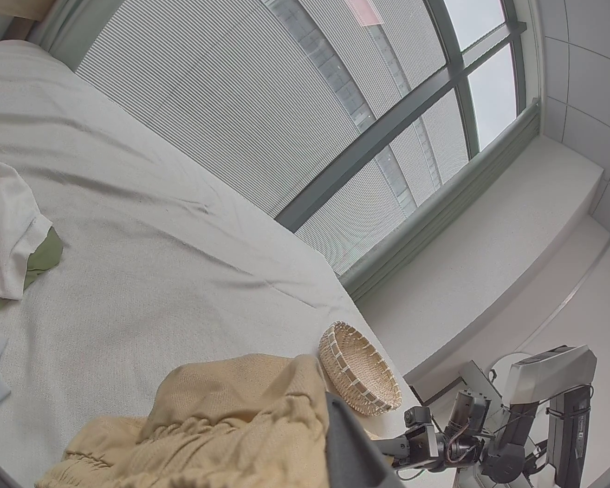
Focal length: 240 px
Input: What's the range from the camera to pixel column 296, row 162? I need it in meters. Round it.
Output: 1.38 m
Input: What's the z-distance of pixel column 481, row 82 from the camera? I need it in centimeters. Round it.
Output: 135 cm
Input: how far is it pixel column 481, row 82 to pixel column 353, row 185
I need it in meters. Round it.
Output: 1.31 m
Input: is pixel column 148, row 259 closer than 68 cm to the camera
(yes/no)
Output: yes
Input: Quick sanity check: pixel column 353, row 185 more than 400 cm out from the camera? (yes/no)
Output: no
